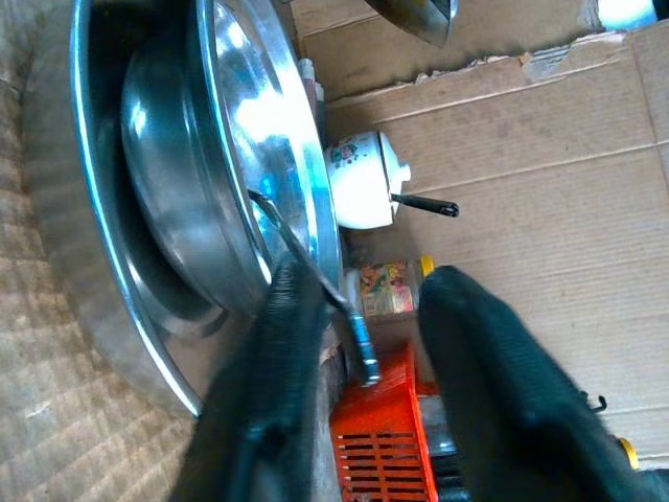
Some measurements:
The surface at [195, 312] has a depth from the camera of 0.161 m.
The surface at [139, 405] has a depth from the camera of 0.122 m.
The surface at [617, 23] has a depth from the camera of 0.555 m.
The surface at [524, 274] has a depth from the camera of 0.552 m.
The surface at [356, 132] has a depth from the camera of 0.605 m.
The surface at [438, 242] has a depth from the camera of 0.575 m.
